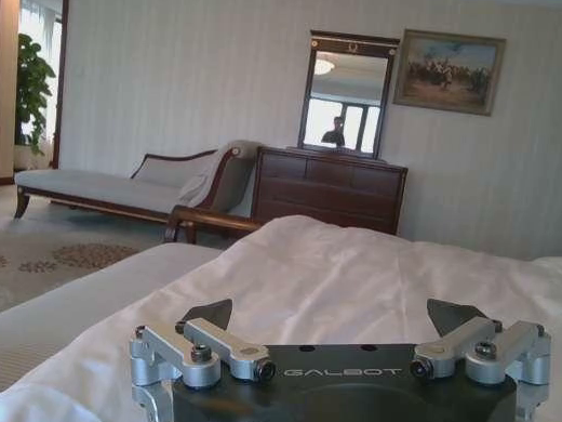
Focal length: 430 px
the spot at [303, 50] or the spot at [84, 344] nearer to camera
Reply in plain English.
It looks like the spot at [84, 344] is nearer.
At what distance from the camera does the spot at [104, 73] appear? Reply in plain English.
4.00 metres.
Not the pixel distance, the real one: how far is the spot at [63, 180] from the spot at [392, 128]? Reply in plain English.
Around 2.70 metres.
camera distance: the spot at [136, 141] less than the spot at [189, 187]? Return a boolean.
False
